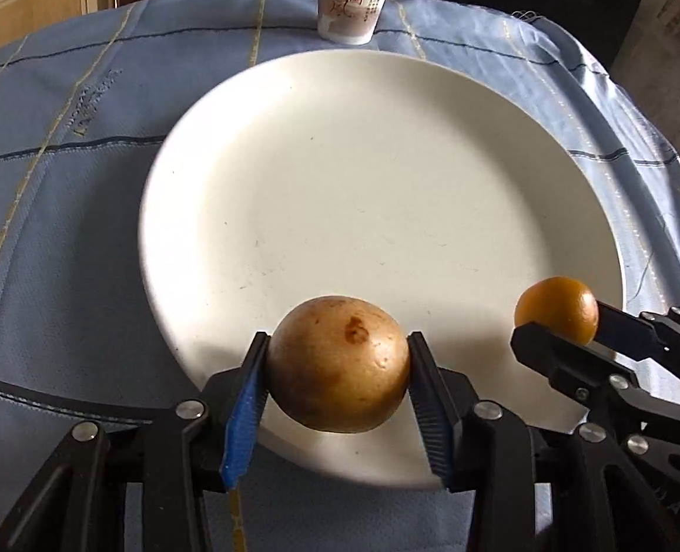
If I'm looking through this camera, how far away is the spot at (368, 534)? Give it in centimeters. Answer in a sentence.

The spot at (368, 534) has a depth from the camera of 12.3 cm.

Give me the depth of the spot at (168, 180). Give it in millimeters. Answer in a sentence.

The camera is separated from the spot at (168, 180) by 145 mm.

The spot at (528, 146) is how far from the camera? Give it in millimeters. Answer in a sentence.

From the viewpoint of this photo, the spot at (528, 146) is 213 mm away.

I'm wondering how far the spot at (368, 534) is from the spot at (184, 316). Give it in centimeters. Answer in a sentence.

The segment joining the spot at (184, 316) and the spot at (368, 534) has a length of 11.5 cm.

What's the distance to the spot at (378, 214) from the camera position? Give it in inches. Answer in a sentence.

The camera sees the spot at (378, 214) at a depth of 7.4 in.

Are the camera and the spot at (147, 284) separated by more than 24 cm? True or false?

false

